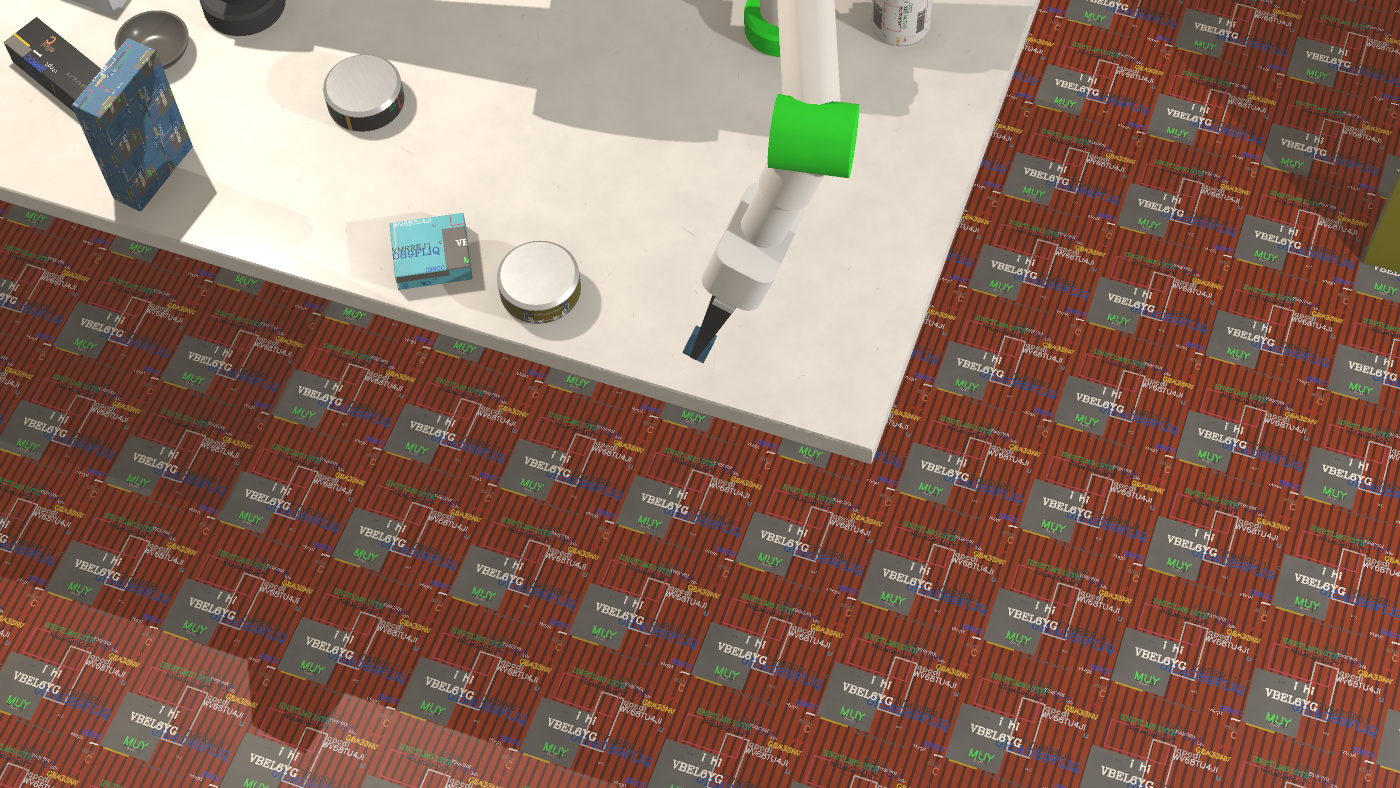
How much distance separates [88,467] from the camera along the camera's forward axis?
292.9 centimetres

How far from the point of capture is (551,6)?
8.231ft

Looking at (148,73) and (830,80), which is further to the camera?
(148,73)

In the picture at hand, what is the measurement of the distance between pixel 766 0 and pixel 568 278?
393 mm

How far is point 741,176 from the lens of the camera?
7.833 feet

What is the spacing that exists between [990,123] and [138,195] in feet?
3.008

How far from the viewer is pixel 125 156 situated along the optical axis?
7.582ft

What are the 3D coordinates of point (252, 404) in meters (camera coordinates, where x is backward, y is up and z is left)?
(-2.969, -0.014, 0.597)

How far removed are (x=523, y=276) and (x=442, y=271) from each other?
88 mm

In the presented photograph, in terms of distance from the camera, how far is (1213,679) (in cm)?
274.1

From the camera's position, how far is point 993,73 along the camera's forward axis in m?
2.446

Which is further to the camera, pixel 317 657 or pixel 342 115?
pixel 317 657

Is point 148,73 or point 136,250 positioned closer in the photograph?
point 148,73

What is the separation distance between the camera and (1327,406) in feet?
9.594

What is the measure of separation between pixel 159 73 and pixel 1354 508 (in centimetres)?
157.5

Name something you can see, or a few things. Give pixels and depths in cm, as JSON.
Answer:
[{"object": "box", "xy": [430, 251], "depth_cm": 232.0}]

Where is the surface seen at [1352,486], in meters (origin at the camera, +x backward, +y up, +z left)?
(-2.866, -0.119, -0.840)

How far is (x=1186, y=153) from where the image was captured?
312.9 cm
